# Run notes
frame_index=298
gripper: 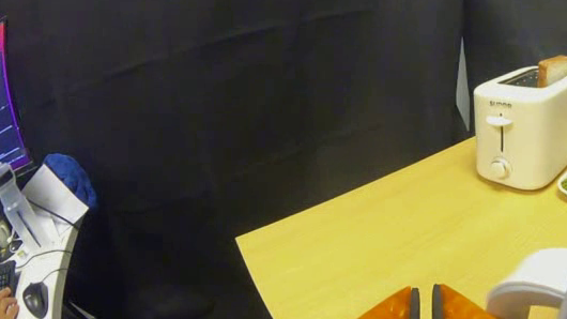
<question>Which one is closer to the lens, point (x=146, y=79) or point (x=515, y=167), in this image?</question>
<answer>Point (x=515, y=167).</answer>
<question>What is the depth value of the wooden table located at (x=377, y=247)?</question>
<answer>40.2 centimeters.</answer>
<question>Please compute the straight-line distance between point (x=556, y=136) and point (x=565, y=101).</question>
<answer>6.1 centimeters.</answer>
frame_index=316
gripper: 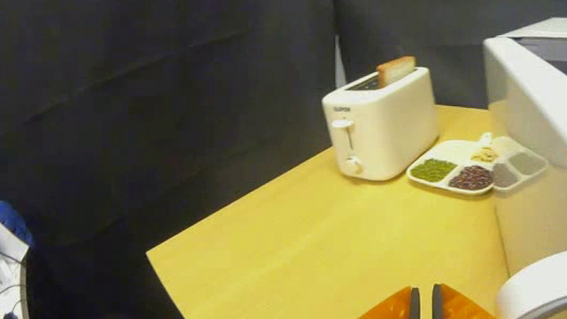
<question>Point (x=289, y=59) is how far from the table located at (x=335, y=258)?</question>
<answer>71.7 centimeters.</answer>
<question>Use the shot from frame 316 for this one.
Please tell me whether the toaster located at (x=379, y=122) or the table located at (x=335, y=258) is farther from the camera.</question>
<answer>The toaster.</answer>
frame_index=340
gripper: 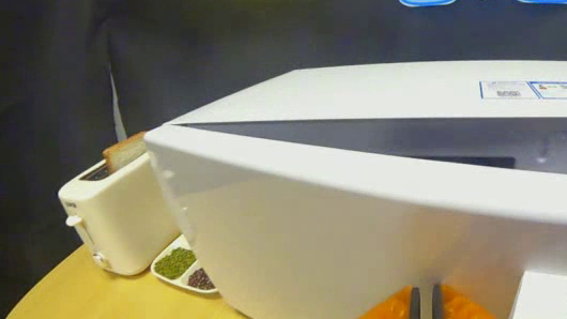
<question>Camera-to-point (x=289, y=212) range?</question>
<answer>16.9 centimeters.</answer>
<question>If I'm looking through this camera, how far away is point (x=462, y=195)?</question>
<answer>10.7 centimeters.</answer>
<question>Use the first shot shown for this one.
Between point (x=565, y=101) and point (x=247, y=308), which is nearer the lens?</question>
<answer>Point (x=565, y=101).</answer>
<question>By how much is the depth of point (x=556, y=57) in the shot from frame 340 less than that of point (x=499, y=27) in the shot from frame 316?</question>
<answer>19.5 centimeters.</answer>
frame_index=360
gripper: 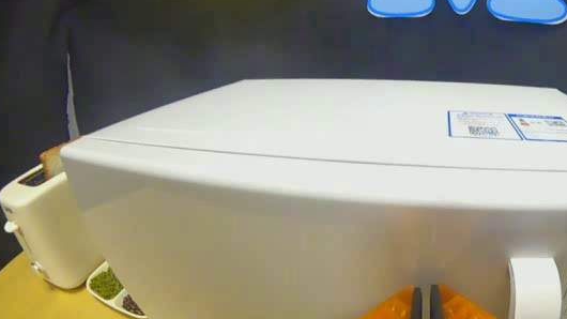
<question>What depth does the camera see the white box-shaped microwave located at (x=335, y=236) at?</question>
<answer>13.4 centimeters.</answer>
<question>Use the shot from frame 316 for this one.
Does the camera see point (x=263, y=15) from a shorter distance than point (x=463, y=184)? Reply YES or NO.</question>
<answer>NO.</answer>
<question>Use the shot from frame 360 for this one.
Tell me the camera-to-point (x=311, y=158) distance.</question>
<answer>15.4 centimeters.</answer>
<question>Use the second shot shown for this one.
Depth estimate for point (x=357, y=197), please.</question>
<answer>53.4 centimeters.</answer>
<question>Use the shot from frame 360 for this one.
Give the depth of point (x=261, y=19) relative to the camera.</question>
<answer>58.7 centimeters.</answer>
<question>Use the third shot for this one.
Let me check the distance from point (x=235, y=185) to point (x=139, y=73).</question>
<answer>82.6 centimeters.</answer>
